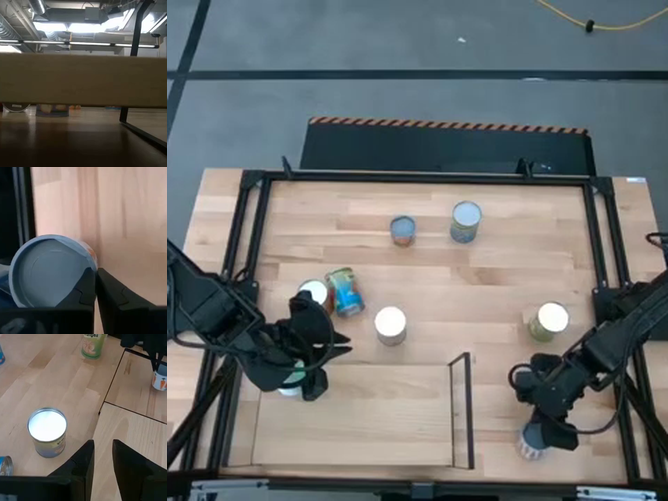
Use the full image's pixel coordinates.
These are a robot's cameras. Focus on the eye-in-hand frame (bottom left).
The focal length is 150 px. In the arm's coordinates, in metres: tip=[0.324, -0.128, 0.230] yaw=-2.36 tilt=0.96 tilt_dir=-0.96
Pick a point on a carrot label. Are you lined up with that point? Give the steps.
Carrot label: pixel (165, 379)
Where the gripper would land if it went straight down: (66, 491)
Error right in the image ≈ 0.253 m
Error up in the image ≈ 0.292 m
Image right, in the arm's axes = (cos(yaw), sin(yaw)) = (cos(-2.36), sin(-2.36)) = (-0.710, -0.704)
Image up, in the arm's axes = (-sin(yaw), cos(yaw)) = (0.704, -0.710)
Move = error right · image right + error up · image up = 0.253 · (-0.710, -0.704) + 0.292 · (0.704, -0.710) = (0.026, -0.385) m
Target = tip + move = (0.324, -0.128) + (0.026, -0.385) = (0.350, -0.513) m
Length of the move = √(0.026² + (-0.385)²) = 0.386 m
Lined up (within 0.02 m)? 0.386 ≥ 0.02, so no
